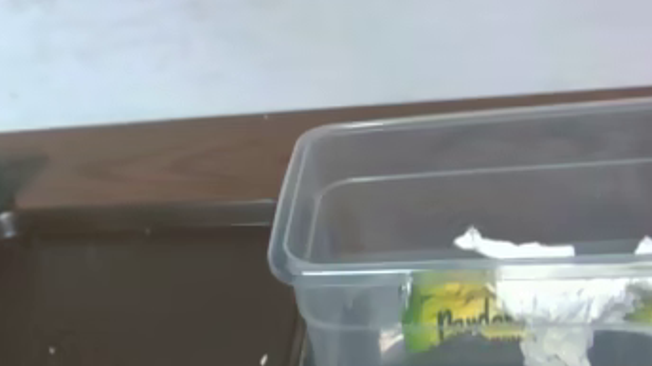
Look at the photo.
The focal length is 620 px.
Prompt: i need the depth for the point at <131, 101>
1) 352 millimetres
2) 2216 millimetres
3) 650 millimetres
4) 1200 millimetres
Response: 3

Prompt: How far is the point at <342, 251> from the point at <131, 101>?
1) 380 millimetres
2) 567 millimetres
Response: 1

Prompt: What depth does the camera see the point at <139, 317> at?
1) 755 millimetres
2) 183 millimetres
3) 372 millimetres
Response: 3

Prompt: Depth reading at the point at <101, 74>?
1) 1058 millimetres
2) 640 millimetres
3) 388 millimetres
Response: 2

